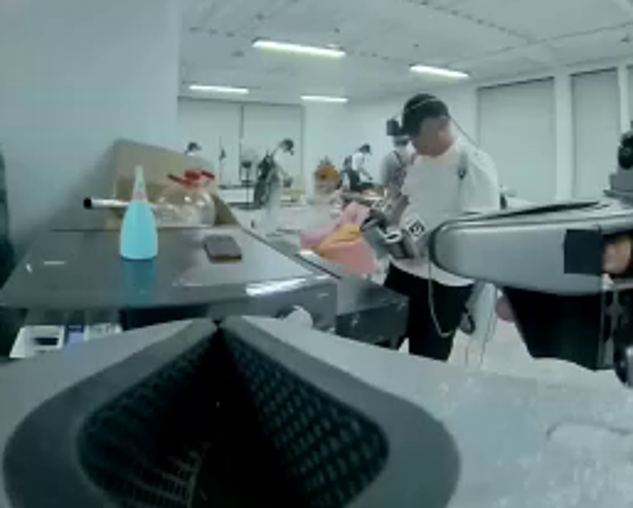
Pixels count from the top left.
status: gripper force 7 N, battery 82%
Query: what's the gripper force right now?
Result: 7 N
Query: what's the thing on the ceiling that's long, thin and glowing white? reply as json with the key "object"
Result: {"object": "light"}
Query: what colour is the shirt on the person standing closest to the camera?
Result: white
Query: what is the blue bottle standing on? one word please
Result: table
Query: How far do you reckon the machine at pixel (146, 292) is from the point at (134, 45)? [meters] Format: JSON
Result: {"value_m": 1.63}
